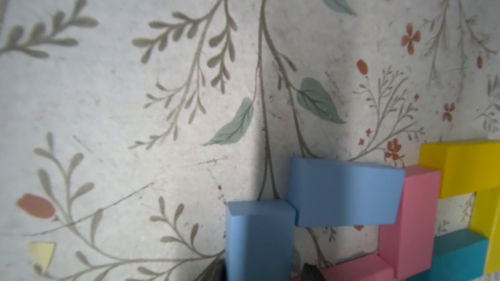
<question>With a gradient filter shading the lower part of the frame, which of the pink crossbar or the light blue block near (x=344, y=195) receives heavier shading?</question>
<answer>the pink crossbar</answer>
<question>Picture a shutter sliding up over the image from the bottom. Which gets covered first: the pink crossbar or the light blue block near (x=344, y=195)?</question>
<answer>the pink crossbar</answer>
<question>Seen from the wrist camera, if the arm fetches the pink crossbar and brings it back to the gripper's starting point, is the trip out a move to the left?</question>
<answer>no</answer>
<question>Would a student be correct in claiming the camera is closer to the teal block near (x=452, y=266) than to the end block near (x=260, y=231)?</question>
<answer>no</answer>
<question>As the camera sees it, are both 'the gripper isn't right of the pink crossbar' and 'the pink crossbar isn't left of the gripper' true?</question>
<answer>yes</answer>
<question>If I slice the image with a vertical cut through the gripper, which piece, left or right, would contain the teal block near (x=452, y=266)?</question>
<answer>right</answer>
